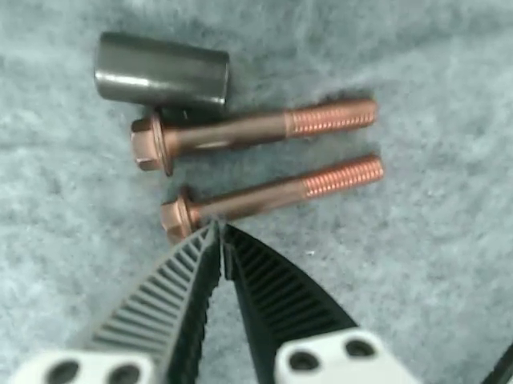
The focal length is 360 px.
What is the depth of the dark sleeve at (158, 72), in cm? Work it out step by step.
Physical size ~ 4.1 cm
Edge pixels: (94, 62), (226, 84)
Apparent size = sqrt((226 - 94)**2 + (84 - 62)**2) = 134 px
Depth = focal length * physical size / apparent size = 360 * 4.1 / 134 = 11.0 cm
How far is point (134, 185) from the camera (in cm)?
13.9
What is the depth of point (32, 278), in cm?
14.9
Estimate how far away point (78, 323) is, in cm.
15.8
